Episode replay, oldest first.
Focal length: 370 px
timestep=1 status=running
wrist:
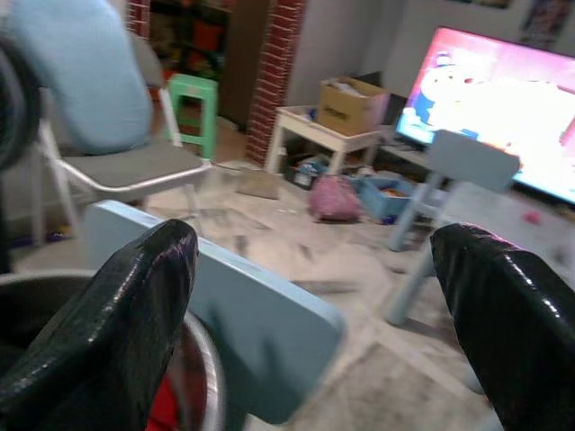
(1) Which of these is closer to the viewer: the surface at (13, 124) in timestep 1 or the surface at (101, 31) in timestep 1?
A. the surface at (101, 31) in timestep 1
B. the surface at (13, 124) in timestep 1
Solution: B. the surface at (13, 124) in timestep 1
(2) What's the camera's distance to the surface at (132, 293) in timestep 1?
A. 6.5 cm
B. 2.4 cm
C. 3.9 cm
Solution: A. 6.5 cm
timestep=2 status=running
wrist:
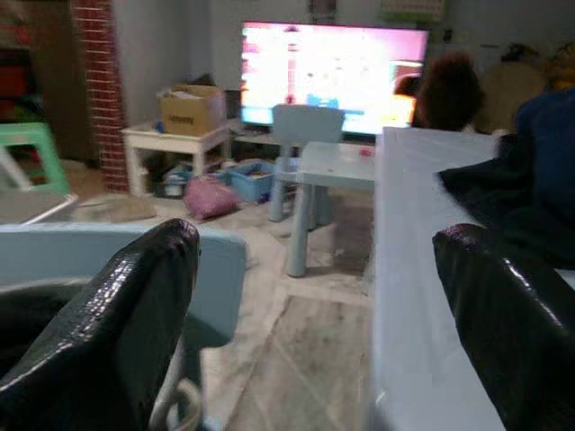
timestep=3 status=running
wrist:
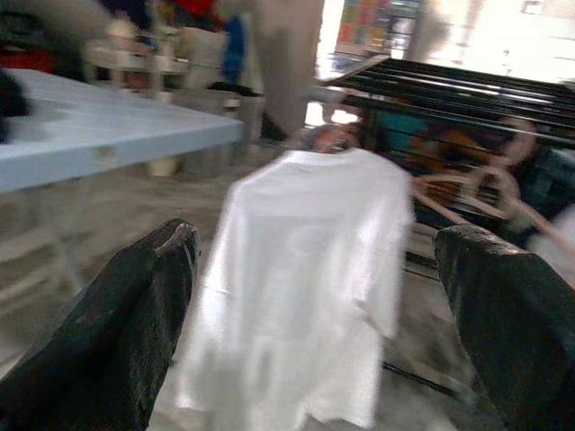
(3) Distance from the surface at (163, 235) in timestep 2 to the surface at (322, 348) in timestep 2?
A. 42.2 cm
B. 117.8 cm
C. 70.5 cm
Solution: B. 117.8 cm
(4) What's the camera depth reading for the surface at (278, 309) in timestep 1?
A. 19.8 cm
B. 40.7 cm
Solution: B. 40.7 cm
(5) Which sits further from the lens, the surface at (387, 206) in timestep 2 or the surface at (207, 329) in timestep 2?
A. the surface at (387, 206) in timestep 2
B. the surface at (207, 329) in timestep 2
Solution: B. the surface at (207, 329) in timestep 2
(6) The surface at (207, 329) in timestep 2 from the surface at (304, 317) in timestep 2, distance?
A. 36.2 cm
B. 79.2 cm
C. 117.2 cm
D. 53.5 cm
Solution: B. 79.2 cm
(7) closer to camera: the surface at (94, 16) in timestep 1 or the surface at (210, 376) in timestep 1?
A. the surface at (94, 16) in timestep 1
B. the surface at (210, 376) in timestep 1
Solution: B. the surface at (210, 376) in timestep 1
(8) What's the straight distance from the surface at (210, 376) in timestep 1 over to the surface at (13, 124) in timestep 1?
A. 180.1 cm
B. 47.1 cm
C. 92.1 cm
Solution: B. 47.1 cm
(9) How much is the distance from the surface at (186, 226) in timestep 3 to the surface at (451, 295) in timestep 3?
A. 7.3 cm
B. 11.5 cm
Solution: A. 7.3 cm
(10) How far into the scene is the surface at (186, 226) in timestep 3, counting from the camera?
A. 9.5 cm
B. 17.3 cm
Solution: A. 9.5 cm
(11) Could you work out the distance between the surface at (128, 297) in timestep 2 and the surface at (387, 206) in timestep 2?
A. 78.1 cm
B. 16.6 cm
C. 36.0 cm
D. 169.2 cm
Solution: C. 36.0 cm
